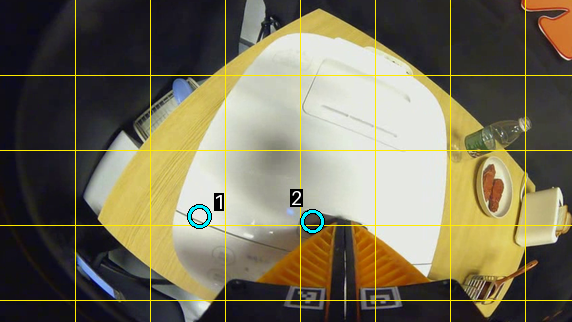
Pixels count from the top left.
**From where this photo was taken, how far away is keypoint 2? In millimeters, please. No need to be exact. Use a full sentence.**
The picture puts keypoint 2 at a depth of 152 millimeters.

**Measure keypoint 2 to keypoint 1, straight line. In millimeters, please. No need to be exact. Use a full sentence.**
The segment joining keypoint 2 and keypoint 1 has a length of 81 millimeters.

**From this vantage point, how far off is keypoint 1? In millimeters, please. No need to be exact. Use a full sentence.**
Relative to the camera, keypoint 1 sits at a depth of 138 millimeters.

